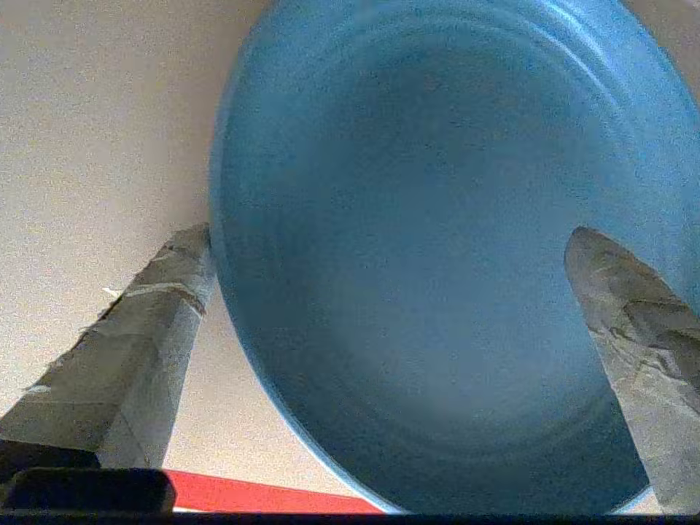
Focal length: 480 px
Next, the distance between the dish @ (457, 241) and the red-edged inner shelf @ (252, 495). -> 0.102 metres
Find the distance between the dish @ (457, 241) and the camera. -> 0.162 metres
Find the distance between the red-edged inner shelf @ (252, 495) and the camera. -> 0.132 metres
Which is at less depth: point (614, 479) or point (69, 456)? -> Point (69, 456)
